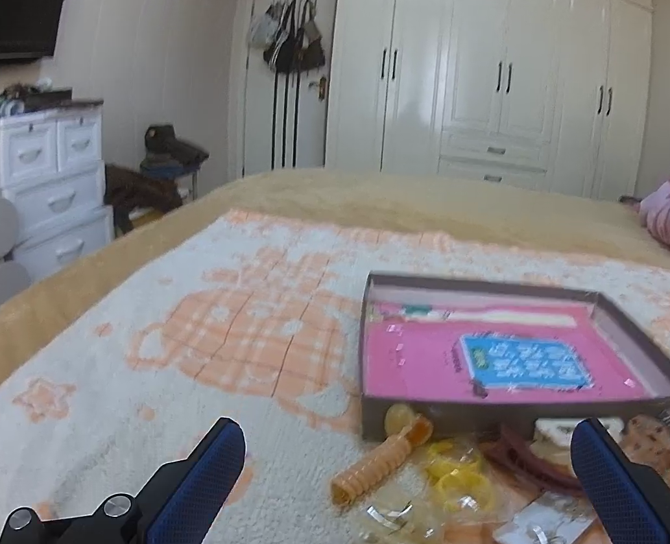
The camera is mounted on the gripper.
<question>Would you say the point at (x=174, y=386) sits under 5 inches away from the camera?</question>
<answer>No.</answer>
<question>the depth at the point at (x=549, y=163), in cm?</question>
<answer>The point at (x=549, y=163) sits about 249 centimetres away.</answer>
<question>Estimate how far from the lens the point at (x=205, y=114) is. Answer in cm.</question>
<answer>I'd estimate 289 centimetres.</answer>
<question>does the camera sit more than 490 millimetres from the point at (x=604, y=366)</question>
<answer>No.</answer>
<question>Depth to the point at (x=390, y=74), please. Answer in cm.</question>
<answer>That's 251 centimetres.</answer>
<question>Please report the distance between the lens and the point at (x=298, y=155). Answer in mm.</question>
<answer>The depth is 3288 millimetres.</answer>
